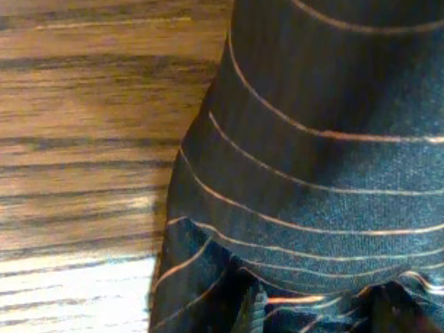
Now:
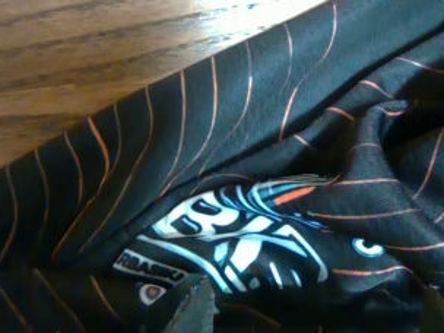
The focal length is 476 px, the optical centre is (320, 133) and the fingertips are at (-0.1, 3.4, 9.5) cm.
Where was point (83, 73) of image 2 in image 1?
[203, 3]
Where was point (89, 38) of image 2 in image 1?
out of view
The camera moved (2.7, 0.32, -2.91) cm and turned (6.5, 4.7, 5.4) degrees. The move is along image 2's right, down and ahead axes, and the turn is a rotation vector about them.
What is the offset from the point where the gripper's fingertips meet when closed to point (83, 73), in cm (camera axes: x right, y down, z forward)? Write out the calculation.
Match in image 1: (203, 3)
Lens distortion: small
With the camera's turn undone = (203, 3) rotated by (-6.5, -4.7, -5.4) degrees = (155, 70)
Parallax in x = 155 - 83 = 72 px
Pixels from centre = 155 - 320 = -165 px
Depth = (focal length · move right - pixels from centre · move ahead) / parallax = (476 · 2.7 - (-165) · (-2.91)) / 72 = (1285.2 - 480.15) / 72 = 805.05 / 72 = 11.2 cm
Right of the camera = (x - centre x) · depth / focal length = (83 - 320) · 11.2 / 476 = -5.6 cm
Down from the camera = (y - centre y) · depth / focal length = (73 - 133) · 11.2 / 476 = -1.4 cm
Offset = (right, down, depth) - fingertips = (-5.6, -1.4, 11.2) - (-0.1, 3.4, 9.5) = (-5.5, -4.8, 1.7) cm
Is that point where the fingertips would close? no
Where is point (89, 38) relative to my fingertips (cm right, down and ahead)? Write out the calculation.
Match in image 1: out of view, so can't triangulate
Estimated depth ≈ 10.8 cm
Right of the camera = (x - centre x) · depth / focal length = (89 - 320) · 10.8 / 476 = -5.2 cm
Down from the camera = (y - centre y) · depth / focal length = (38 - 133) · 10.8 / 476 = -2.2 cm
Offset = (right, down, depth) - fingertips = (-5.2, -2.2, 10.8) - (-0.1, 3.4, 9.5) = (-5.1, -5.6, 1.3) cm
Is that point where the fingertips would close? no
